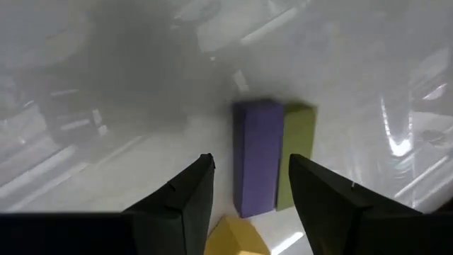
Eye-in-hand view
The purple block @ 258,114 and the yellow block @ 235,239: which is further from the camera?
yellow block

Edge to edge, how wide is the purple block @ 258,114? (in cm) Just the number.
2.7

